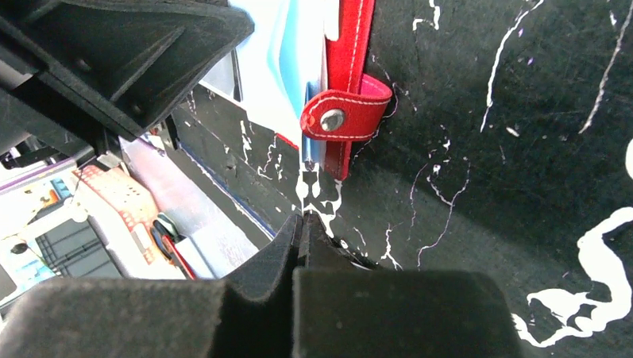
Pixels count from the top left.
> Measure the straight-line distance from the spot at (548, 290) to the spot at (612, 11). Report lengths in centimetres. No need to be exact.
10 centimetres
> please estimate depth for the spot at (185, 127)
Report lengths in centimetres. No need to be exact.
37 centimetres
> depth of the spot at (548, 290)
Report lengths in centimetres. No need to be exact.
13 centimetres
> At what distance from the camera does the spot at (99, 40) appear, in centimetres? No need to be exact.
14 centimetres
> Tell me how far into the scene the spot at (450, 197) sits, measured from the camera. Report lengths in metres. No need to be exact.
0.15 metres
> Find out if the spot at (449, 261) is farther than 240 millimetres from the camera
No
